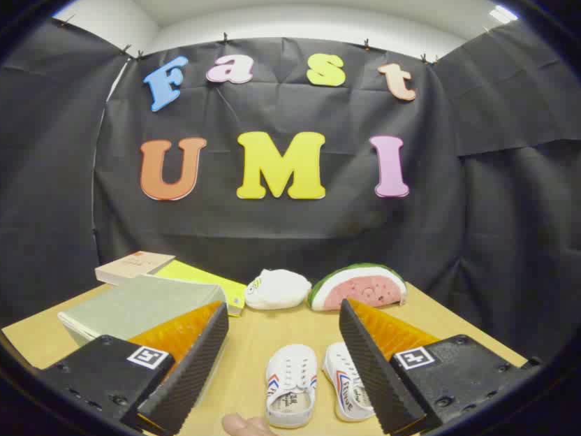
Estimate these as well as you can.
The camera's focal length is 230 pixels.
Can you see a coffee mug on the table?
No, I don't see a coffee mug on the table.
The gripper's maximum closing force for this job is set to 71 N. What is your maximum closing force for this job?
My maximum closing force for this job is 71 N.
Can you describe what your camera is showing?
My gripper is over a wooden table holding a pair of white shoes, a watermelon-slice toy and several other items, with a black curtain and colourful letters behind.
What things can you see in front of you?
White shoes, watermelon-slice toy, white soft object, boxy items, colourful letters
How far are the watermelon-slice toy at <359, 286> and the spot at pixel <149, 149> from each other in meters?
1.031 metres
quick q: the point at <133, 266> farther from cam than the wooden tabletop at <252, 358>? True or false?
True
